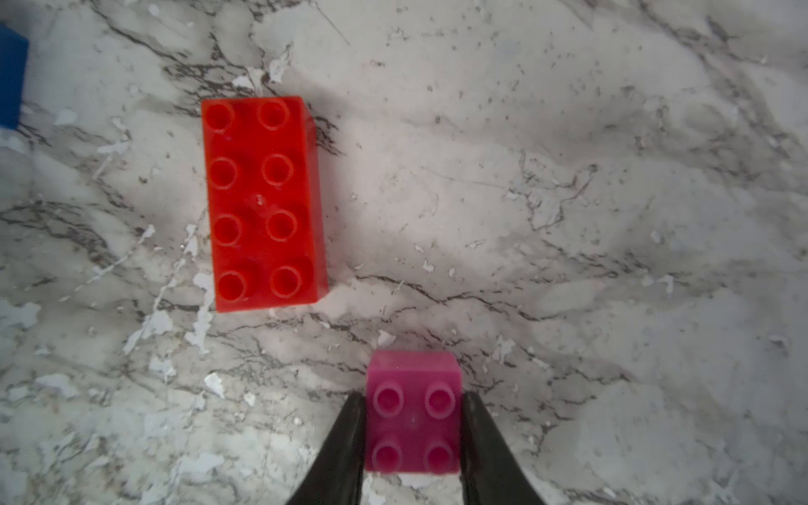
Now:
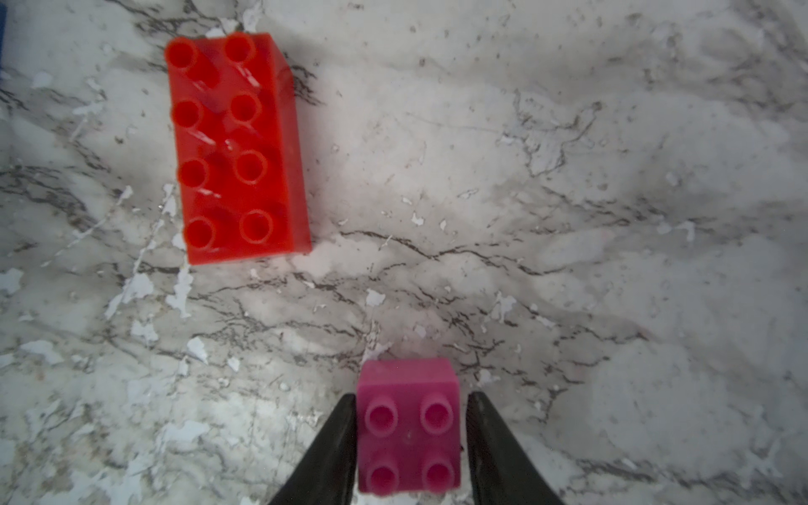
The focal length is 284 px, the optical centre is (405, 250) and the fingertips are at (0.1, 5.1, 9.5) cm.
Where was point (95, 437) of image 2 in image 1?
[109, 469]
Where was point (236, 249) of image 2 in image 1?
[264, 301]
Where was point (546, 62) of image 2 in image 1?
[550, 126]
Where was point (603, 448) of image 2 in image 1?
[587, 478]
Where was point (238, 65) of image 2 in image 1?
[272, 129]
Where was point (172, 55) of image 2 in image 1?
[209, 116]
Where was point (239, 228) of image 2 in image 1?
[269, 283]
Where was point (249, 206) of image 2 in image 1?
[280, 262]
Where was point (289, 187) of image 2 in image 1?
[314, 241]
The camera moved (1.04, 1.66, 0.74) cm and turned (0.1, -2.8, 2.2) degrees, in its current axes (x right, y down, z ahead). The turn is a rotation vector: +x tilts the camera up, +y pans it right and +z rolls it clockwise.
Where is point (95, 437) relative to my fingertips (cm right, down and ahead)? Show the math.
Same point in image 1: (109, 469)
Lens distortion: small
With the camera's turn undone = (109, 469) rotated by (-0.1, 2.8, -2.2) degrees = (144, 470)
Shift in x = 144 - 95 = 49 px
Pixels from centre = 144 - 405 = -261 px
Depth = (focal length × move right - pixels from centre × move ahead) / shift = (284 × 1.04 - (-261) × 0.74) / 49 = (295.36 - (-193.14)) / 49 = 488.5 / 49 = 10.0 cm
Right of the camera ≈ -10.9 cm
Down from the camera ≈ 6.1 cm
From the fingertips = (right, down, depth) - fingertips = (-10.9, 6.1, 10.0) - (0.1, 5.1, 9.5) = (-11.0, 1.0, 0.5) cm
Is that point where the fingertips would close? no
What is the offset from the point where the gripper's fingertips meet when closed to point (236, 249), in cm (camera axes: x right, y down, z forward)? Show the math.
Same point in image 1: (264, 301)
Lens distortion: small
With the camera's turn undone = (264, 301) rotated by (-0.1, 2.8, -2.2) degrees = (283, 305)
Shift in y = 305 - 249 = 56 px
Pixels from centre = 305 - 250 = 55 px
Depth = (focal length × move down - pixels from centre × move ahead) / shift = (284 × 1.66 - 55 × 0.74) / 56 = (471.44 - 40.7) / 56 = 430.74 / 56 = 7.7 cm
Right of the camera = (x - centre x) × depth / focal length = (236 - 405) × 7.7 / 284 = -4.6 cm
Down from the camera = (y - centre y) × depth / focal length = (249 - 250) × 7.7 / 284 = 0.0 cm
From the fingertips = (right, down, depth) - fingertips = (-4.6, 0.0, 7.7) - (0.1, 5.1, 9.5) = (-4.7, -5.1, -1.8) cm
Is that point where the fingertips would close? no
